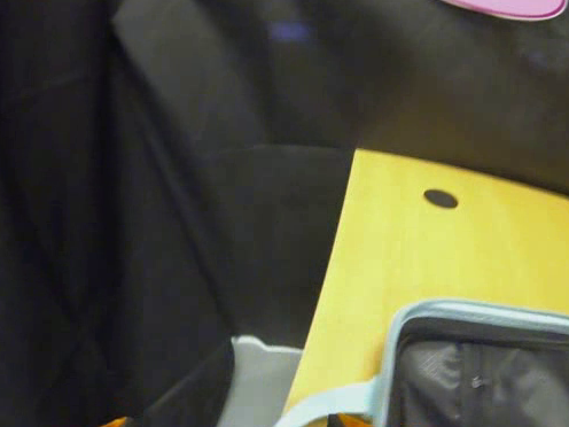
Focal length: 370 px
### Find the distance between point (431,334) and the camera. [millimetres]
254 mm

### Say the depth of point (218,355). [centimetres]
87 cm

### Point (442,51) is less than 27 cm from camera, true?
No

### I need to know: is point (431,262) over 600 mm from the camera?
No

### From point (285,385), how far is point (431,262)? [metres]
0.73 m

